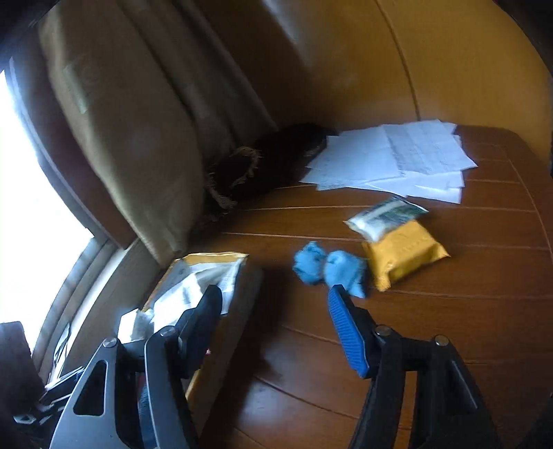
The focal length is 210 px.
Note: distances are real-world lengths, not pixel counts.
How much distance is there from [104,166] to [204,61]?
1.195 feet

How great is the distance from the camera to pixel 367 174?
325 mm

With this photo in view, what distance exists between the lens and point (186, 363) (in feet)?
0.207

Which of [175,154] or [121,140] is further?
[175,154]

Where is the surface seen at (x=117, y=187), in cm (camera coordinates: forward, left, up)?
(28.6, 27.1, 7.8)

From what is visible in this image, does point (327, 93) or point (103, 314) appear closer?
point (103, 314)

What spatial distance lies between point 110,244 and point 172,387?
0.525 meters

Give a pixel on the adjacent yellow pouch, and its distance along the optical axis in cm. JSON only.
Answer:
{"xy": [404, 254], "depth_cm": 17.4}

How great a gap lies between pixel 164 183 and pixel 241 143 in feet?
0.962

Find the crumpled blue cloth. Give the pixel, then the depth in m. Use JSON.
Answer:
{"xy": [328, 268], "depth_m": 0.211}

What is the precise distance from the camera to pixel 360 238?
249mm

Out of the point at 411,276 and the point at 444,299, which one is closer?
the point at 444,299

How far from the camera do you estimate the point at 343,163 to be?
1.267 ft

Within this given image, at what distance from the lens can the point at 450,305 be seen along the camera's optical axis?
138mm

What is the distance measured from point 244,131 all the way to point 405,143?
1.405 feet

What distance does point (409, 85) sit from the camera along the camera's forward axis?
31.3 centimetres

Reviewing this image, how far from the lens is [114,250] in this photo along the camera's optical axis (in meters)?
0.412

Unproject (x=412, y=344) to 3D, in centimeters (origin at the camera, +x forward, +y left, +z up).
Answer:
(6.2, -5.4, -4.4)

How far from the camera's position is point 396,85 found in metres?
0.332
